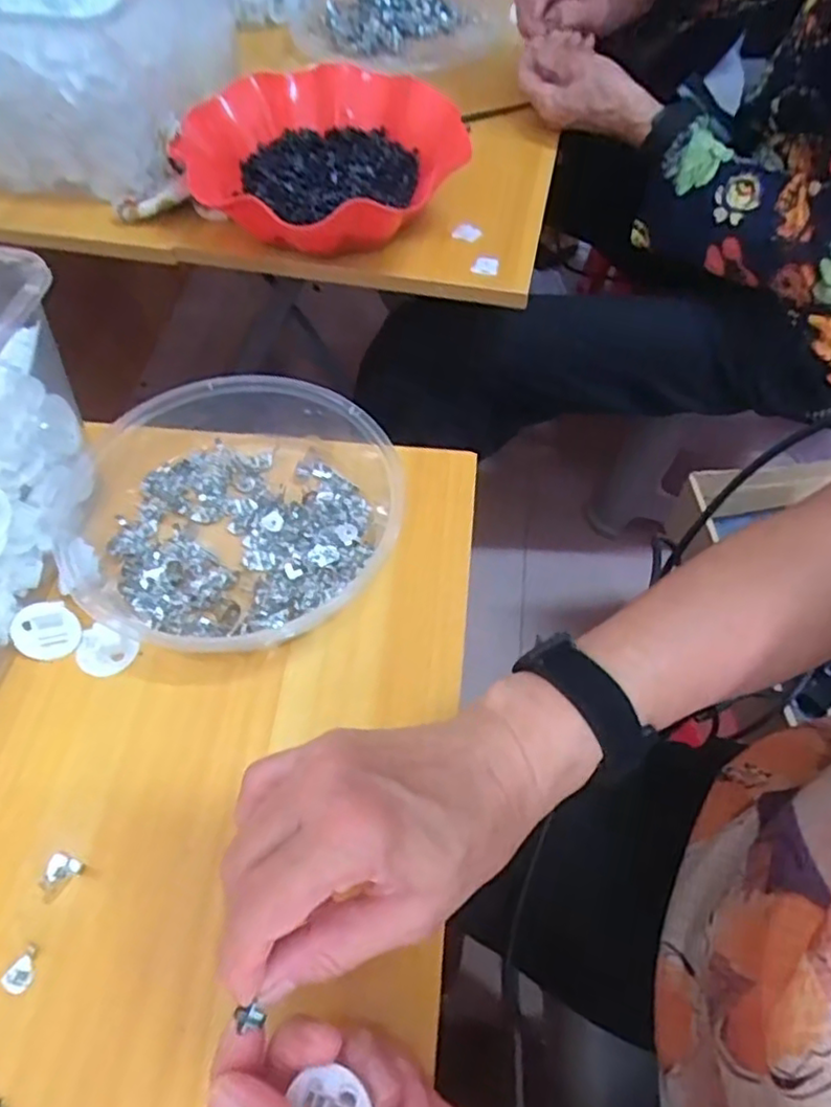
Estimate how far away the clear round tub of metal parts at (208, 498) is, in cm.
40.0
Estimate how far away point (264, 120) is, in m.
0.531
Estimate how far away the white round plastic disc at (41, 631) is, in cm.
37.4
